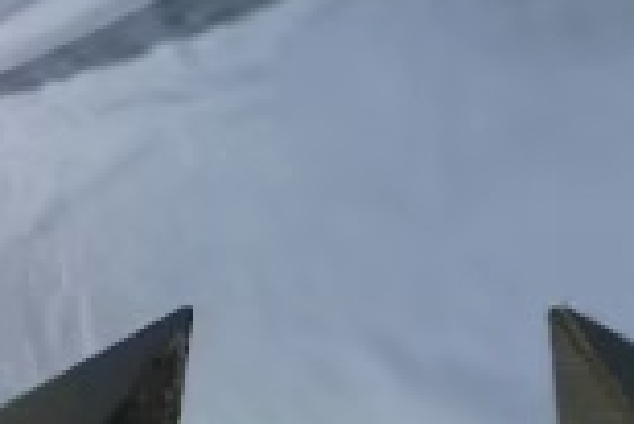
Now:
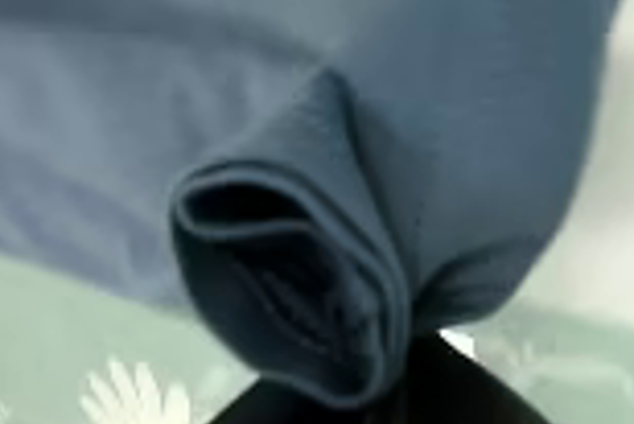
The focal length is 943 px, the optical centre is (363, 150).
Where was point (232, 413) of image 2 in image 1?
on the gripper
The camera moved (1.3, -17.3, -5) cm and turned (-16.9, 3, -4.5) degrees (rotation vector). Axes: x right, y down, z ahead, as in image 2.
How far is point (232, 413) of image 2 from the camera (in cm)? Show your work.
Same point in image 1: it moves with the camera, so can't triangulate
Depth ≈ 14.1 cm
